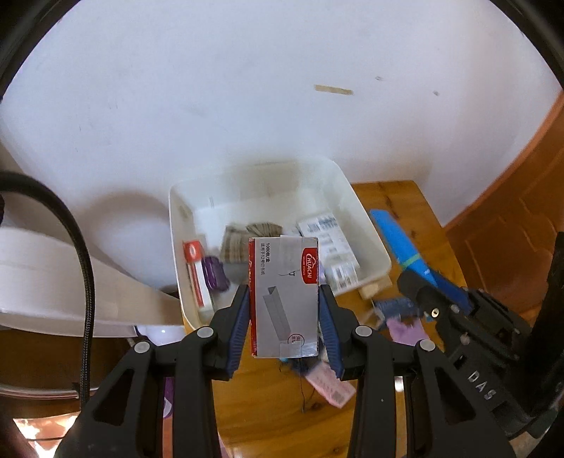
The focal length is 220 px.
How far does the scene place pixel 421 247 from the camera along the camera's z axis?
1.445ft

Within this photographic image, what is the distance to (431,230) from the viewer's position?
0.469m

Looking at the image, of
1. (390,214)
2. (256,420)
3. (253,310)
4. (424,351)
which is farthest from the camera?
(390,214)

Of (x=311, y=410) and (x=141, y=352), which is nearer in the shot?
(x=141, y=352)

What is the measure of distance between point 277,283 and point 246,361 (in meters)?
0.271

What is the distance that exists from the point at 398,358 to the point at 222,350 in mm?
68

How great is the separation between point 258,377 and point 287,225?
27.7cm

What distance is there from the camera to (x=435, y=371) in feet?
0.173

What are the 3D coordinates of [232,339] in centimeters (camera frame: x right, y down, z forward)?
(-2.0, 4.2, 8.0)

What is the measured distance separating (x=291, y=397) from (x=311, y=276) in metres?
0.300

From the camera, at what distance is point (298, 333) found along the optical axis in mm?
111

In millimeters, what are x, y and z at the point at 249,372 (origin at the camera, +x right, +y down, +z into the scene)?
(-52, 224, 300)

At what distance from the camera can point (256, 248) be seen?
11.8cm

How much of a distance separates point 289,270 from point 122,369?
0.307 feet

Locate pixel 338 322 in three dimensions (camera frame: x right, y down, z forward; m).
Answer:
(0.025, 0.038, 0.086)

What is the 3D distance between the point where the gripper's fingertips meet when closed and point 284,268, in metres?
0.023

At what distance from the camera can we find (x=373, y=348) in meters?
0.068

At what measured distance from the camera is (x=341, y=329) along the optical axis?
0.082 metres

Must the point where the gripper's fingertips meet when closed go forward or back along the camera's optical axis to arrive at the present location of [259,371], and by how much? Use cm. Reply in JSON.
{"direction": "forward", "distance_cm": 17.2}

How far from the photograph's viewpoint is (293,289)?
113mm

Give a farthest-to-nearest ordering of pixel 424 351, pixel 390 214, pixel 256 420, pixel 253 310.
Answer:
1. pixel 390 214
2. pixel 256 420
3. pixel 253 310
4. pixel 424 351

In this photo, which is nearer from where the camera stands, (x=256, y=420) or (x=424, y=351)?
(x=424, y=351)

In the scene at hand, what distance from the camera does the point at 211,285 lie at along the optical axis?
1.024 feet

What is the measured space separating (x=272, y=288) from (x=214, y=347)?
47 mm

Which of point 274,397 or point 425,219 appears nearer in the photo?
point 274,397

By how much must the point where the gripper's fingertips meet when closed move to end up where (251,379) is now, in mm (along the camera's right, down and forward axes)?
(-48, 201, 165)

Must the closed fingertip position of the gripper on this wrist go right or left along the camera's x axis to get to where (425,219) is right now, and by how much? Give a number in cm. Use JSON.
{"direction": "right", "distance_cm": 38.5}
